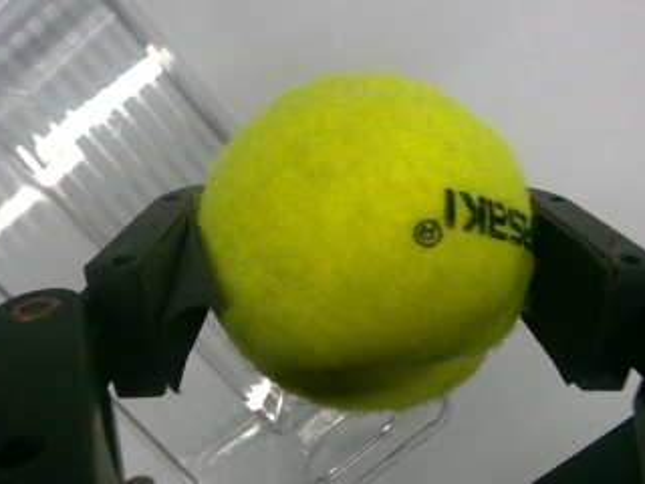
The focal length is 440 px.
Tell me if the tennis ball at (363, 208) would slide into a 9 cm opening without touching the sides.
Yep
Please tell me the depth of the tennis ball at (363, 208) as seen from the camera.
7.4 cm
